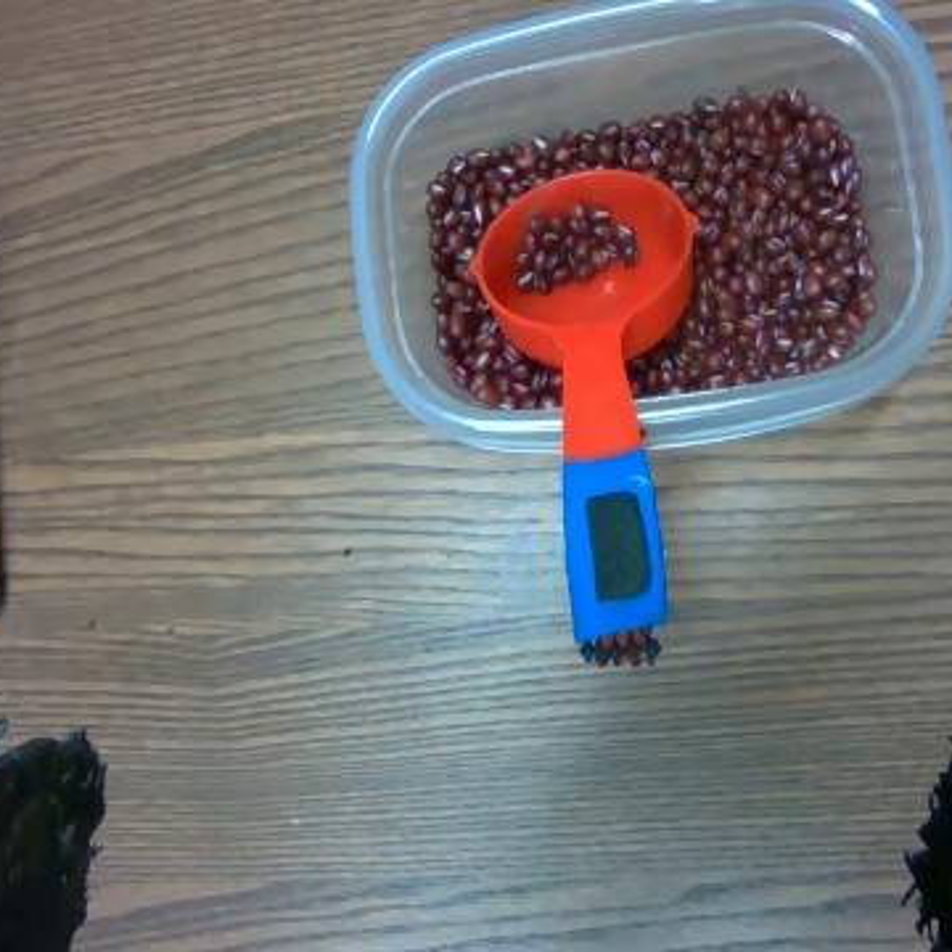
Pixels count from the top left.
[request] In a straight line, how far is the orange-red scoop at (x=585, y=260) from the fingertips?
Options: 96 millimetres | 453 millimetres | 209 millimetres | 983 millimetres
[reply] 209 millimetres
